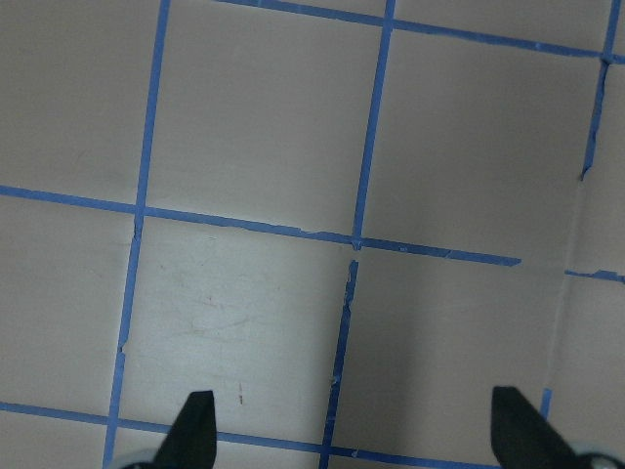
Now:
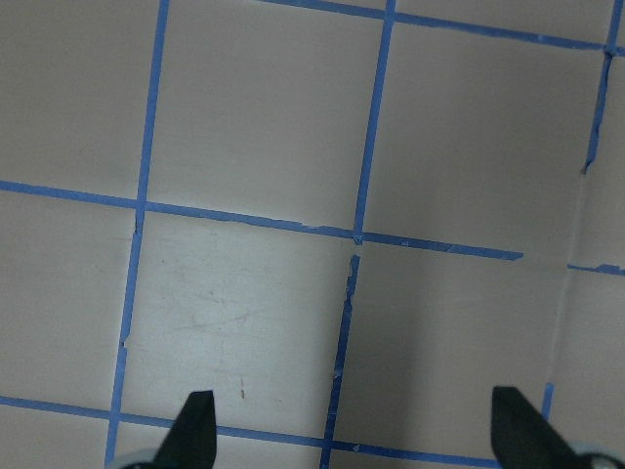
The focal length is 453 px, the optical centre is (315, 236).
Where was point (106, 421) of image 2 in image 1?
[105, 427]
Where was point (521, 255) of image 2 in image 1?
[519, 261]
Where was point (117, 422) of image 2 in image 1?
[116, 428]
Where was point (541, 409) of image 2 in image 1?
[540, 412]
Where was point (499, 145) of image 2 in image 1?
[497, 151]
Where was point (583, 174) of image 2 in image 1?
[580, 180]
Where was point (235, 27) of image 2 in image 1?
[235, 34]
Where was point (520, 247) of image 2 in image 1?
[517, 253]
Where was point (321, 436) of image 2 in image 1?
[320, 442]
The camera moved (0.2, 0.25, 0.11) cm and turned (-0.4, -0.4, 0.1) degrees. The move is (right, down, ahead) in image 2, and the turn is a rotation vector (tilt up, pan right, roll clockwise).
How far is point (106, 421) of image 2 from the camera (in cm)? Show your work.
In image 1: (105, 427)
Lens distortion: small
Corrected for the turn = (105, 427) rotated by (0.4, 0.4, -0.1) degrees = (110, 423)
Shift in x = 110 - 106 = 4 px, too small to triangulate
Depth ~ 51.0 cm
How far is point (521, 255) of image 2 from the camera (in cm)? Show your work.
In image 1: (519, 261)
Lens distortion: small
Corrected for the turn = (519, 261) rotated by (0.4, 0.4, -0.1) degrees = (523, 258)
Shift in y = 258 - 255 = 3 px, too small to triangulate
Depth ~ 50.5 cm
